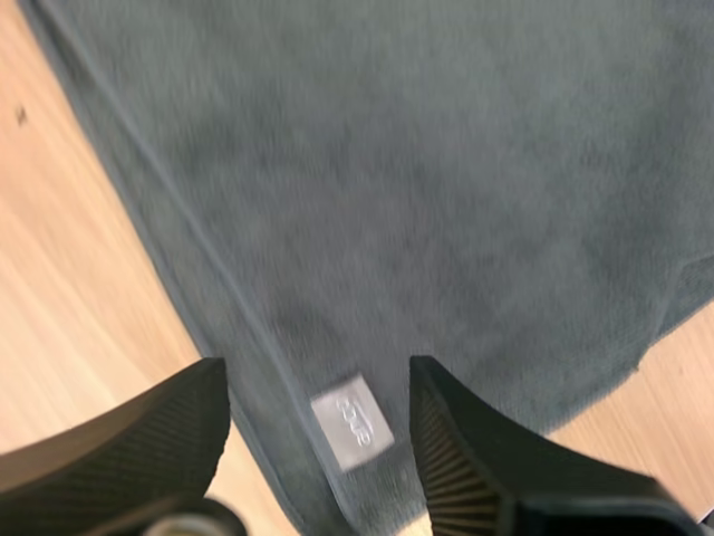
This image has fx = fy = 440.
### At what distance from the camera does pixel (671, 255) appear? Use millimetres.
241 mm

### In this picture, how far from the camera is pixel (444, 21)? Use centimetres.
21.1 cm

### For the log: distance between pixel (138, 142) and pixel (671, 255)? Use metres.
0.275 m

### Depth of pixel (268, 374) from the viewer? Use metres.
0.181 m

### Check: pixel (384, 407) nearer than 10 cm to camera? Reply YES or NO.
NO

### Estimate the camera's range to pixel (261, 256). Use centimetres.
18.3 cm

